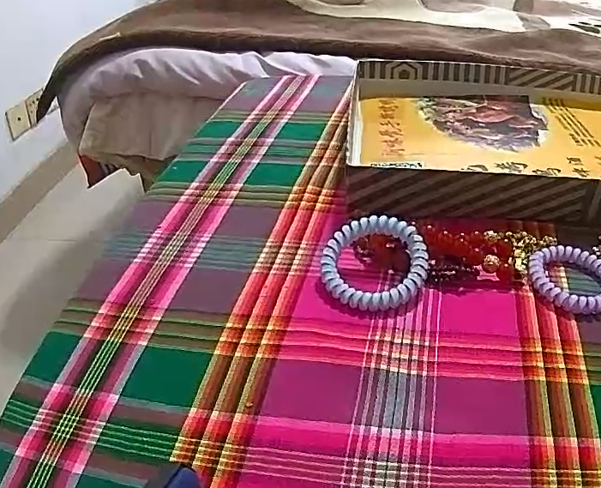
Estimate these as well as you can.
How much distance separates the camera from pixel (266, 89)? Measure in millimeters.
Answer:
I'd estimate 534 millimeters.
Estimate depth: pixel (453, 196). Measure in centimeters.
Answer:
30.5 centimeters, roughly.
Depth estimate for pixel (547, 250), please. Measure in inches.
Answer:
10.7 inches from the camera.
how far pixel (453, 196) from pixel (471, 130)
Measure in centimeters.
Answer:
It comes to 13.4 centimeters.
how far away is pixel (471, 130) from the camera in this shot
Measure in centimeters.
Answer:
About 41.2 centimeters from the camera.
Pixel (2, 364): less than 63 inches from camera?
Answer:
Yes.
